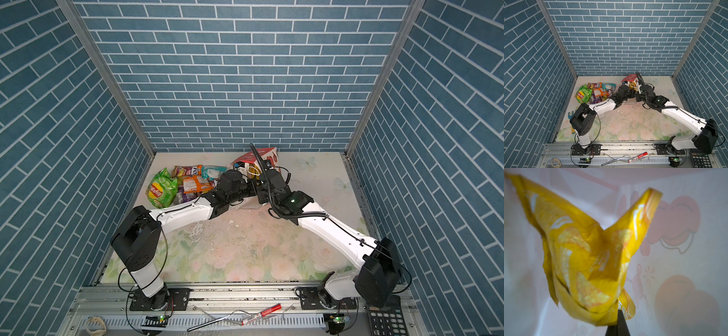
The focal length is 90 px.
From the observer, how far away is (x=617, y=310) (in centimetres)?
7.5

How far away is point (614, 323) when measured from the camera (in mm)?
63

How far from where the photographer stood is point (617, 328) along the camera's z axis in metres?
0.06

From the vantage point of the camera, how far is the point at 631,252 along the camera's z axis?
0.07 metres

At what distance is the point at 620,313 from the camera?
73 mm

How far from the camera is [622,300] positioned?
94 mm

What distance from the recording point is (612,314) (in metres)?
0.07

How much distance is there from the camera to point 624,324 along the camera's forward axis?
62 mm

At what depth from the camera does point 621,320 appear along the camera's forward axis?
6.7cm

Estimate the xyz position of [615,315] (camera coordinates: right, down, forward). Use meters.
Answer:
(0.000, 0.046, 0.070)
